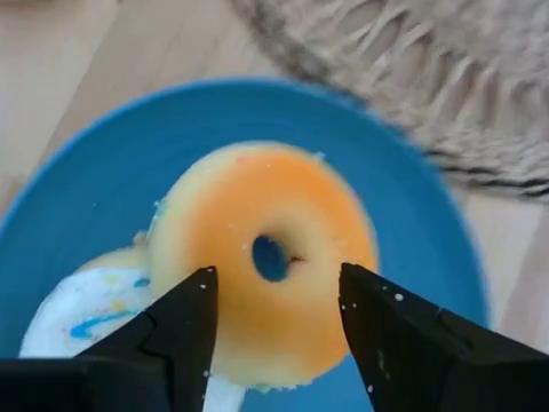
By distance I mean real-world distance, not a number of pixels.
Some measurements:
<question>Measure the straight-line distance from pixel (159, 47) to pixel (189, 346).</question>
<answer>approximately 131mm</answer>
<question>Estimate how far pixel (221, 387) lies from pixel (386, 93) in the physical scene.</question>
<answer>approximately 142mm</answer>
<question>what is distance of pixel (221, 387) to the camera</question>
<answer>approximately 123mm</answer>
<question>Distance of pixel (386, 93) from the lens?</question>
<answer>approximately 175mm</answer>
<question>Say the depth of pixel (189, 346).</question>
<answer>approximately 70mm</answer>
